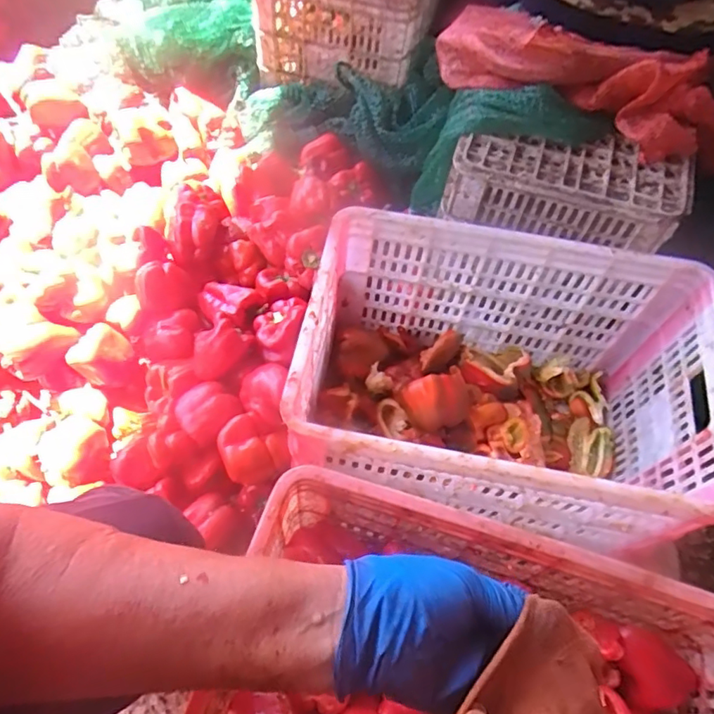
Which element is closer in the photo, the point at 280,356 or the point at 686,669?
the point at 686,669

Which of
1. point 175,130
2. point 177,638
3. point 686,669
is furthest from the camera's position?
point 175,130

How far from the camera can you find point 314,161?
1.11 metres

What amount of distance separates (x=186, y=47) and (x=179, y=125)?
0.19 metres

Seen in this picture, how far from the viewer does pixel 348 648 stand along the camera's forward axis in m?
0.26

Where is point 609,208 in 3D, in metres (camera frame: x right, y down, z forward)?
(0.366, -0.213, 0.841)

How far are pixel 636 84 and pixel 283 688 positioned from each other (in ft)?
3.03

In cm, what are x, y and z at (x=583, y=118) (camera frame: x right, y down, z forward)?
(34.5, -36.3, 89.6)

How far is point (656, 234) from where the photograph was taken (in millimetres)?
839

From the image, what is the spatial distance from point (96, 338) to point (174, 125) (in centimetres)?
61.1

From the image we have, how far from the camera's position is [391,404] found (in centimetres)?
83.9

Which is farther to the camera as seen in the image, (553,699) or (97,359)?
(97,359)

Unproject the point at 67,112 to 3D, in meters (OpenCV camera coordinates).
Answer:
(-0.579, -0.482, 1.086)

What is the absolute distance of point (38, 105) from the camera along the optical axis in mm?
1133

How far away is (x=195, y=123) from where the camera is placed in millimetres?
1179

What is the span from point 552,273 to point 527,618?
0.60 meters

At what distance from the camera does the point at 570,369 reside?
3.122ft

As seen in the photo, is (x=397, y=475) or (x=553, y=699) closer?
(x=553, y=699)

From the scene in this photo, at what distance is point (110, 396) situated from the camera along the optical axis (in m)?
0.80

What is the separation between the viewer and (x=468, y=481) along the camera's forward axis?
646mm

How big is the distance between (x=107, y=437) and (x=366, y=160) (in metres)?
0.73

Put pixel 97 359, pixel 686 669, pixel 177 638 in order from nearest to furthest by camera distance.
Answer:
pixel 177 638, pixel 686 669, pixel 97 359

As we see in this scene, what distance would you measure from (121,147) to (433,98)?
61.7 cm
